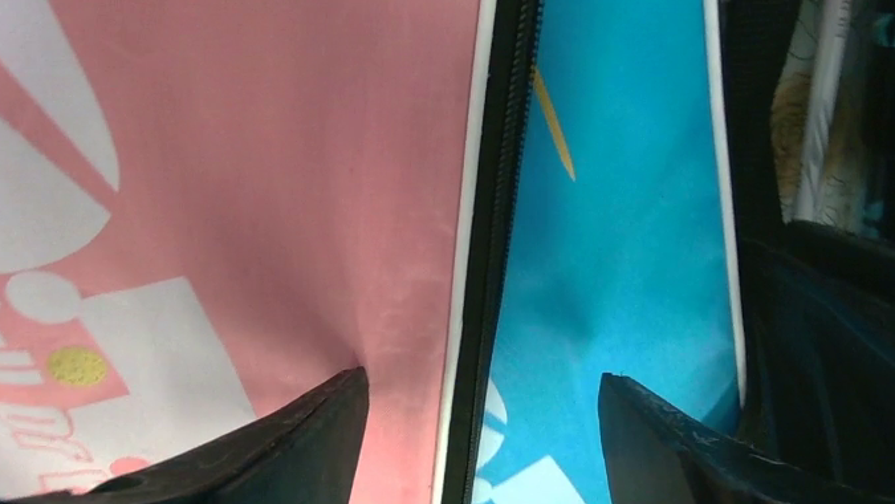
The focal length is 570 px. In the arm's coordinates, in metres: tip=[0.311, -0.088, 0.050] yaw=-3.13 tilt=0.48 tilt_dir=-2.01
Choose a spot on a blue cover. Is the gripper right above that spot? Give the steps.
Blue cover: at (617, 284)
Spot straight below the gripper: (473, 368)
Error right in the image ≈ 0.039 m
Error up in the image ≈ 0.023 m
Image right, in the arm's axes = (cos(yaw), sin(yaw)) = (cos(-3.13), sin(-3.13)) = (-1.000, -0.012)
Image up, in the arm's axes = (-sin(yaw), cos(yaw)) = (0.012, -1.000)
Move = error right × image right + error up × image up = 0.039 × (-1.000, -0.012) + 0.023 × (0.012, -1.000) = (-0.039, -0.023) m
New position = tip + move = (0.311, -0.088) + (-0.039, -0.023) = (0.272, -0.111) m
Distance to move = √((-0.039)² + (-0.023)²) = 0.045 m
Lined up (within 0.02 m)? 0.045 ≥ 0.02, so no
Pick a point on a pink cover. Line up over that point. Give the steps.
Pink cover: at (195, 143)
Spot straight below the gripper: (473, 368)
Error right in the image ≈ -0.061 m
Error up in the image ≈ 0.062 m
Image right, in the arm's axes = (cos(yaw), sin(yaw)) = (cos(-3.13), sin(-3.13)) = (-1.000, -0.012)
Image up, in the arm's axes = (-sin(yaw), cos(yaw)) = (0.012, -1.000)
Move = error right × image right + error up × image up = -0.061 × (-1.000, -0.012) + 0.062 × (0.012, -1.000) = (0.062, -0.061) m
New position = tip + move = (0.311, -0.088) + (0.062, -0.061) = (0.373, -0.149) m
Distance to move = √(0.062² + (-0.061)²) = 0.087 m
Lined up before moving (within 0.02 m)? 0.087 ≥ 0.02, so no
